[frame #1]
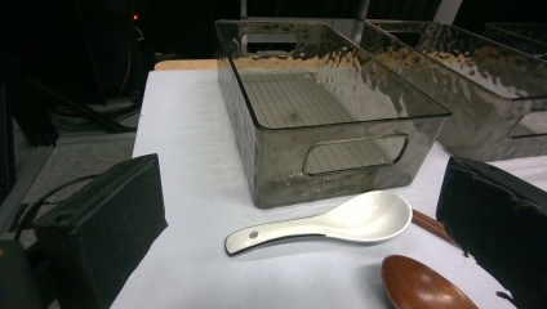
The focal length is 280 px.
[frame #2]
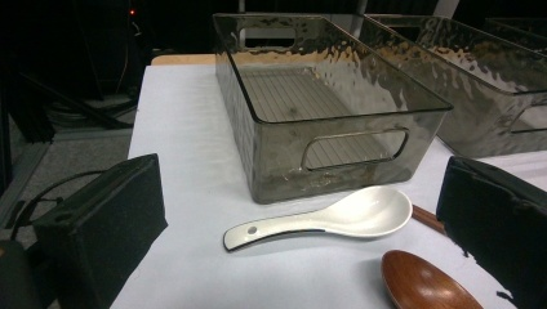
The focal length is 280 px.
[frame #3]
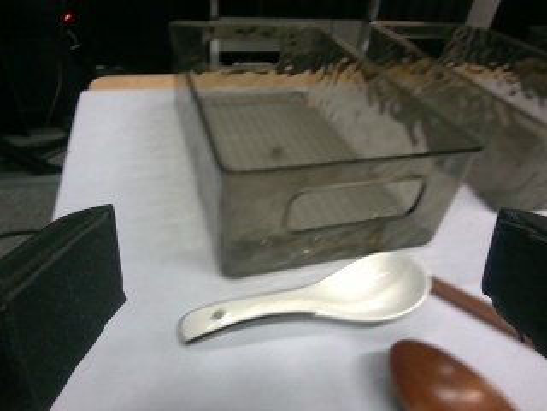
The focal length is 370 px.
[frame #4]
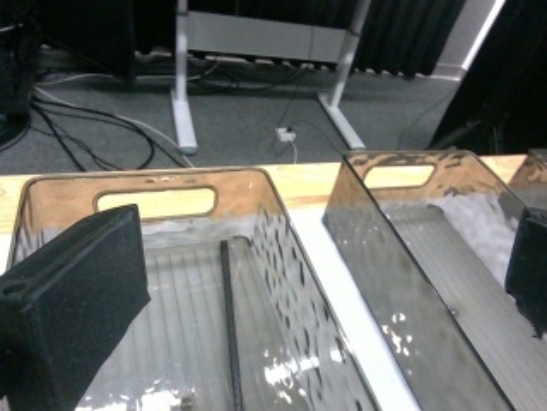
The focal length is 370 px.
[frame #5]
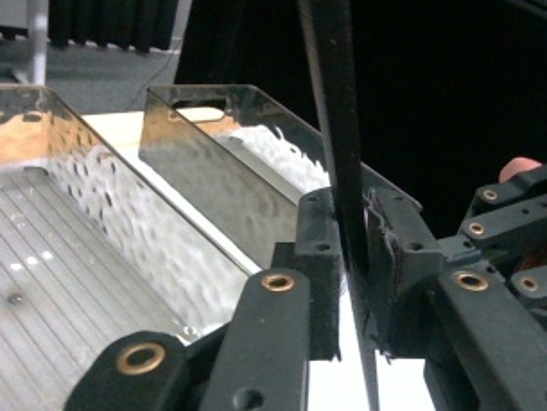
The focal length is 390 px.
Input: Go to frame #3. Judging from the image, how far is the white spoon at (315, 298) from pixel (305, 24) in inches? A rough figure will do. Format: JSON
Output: {"value_in": 12}
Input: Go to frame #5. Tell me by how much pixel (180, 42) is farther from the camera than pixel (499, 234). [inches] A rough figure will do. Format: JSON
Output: {"value_in": 98}
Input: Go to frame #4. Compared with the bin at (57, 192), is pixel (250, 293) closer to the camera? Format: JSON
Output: {"value": false}
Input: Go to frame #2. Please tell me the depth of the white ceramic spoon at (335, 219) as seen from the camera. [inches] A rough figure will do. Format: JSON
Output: {"value_in": 8}
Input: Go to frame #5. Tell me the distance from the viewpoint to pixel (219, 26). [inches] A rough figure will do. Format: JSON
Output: {"value_in": 54}
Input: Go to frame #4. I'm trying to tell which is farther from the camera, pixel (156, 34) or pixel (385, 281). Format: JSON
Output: {"value": "pixel (156, 34)"}
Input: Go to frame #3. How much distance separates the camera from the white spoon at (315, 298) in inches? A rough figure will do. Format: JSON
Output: {"value_in": 8}
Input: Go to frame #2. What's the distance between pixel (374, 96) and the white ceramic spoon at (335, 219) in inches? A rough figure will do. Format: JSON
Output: {"value_in": 6}
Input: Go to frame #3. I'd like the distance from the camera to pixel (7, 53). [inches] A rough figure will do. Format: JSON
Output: {"value_in": 47}
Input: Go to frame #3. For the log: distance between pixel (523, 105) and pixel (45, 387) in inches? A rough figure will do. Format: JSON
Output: {"value_in": 20}
